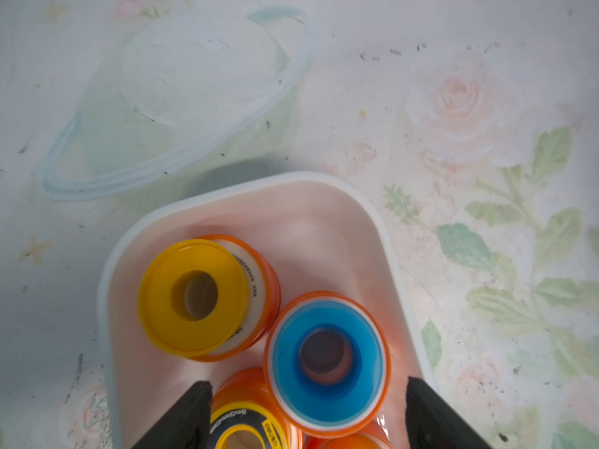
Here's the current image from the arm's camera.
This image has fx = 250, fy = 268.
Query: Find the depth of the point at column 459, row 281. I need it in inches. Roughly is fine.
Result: 8in
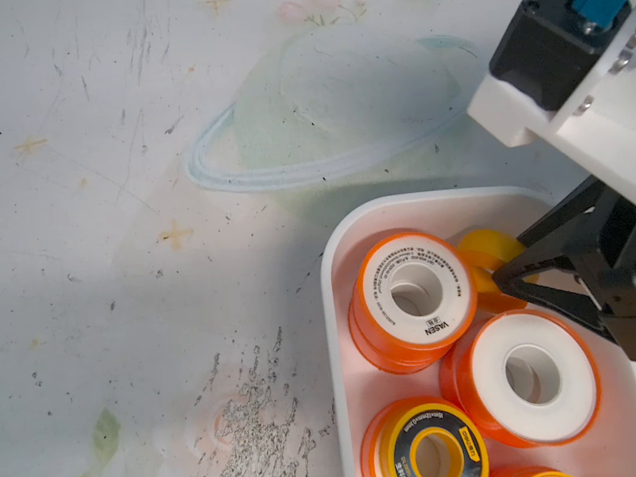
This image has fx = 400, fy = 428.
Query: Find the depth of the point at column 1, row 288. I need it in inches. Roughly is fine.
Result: 11in
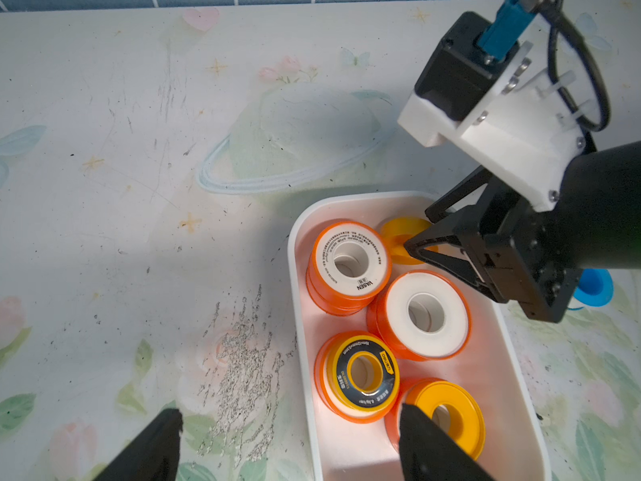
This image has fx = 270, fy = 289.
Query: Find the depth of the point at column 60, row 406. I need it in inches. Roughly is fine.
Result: 8in
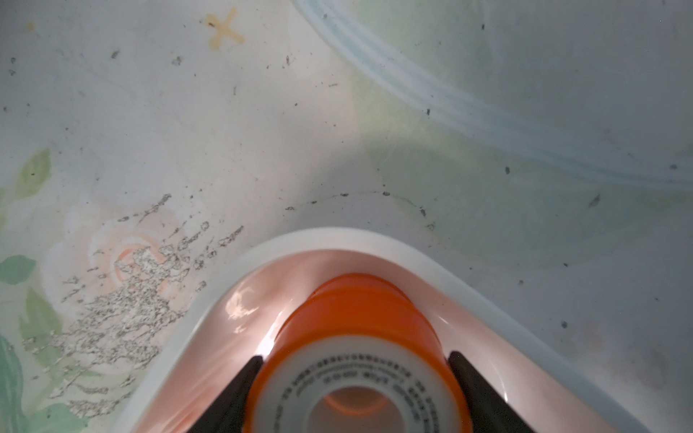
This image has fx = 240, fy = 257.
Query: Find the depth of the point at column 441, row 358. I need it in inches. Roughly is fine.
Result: 3in
